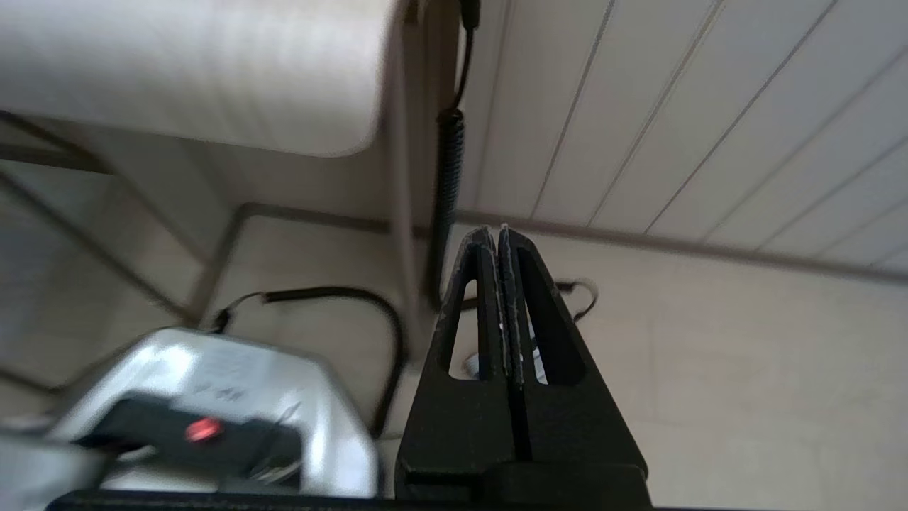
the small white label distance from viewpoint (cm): 66.0
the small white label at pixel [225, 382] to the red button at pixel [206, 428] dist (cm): 6.8
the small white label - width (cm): 10.8
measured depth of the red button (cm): 61.5
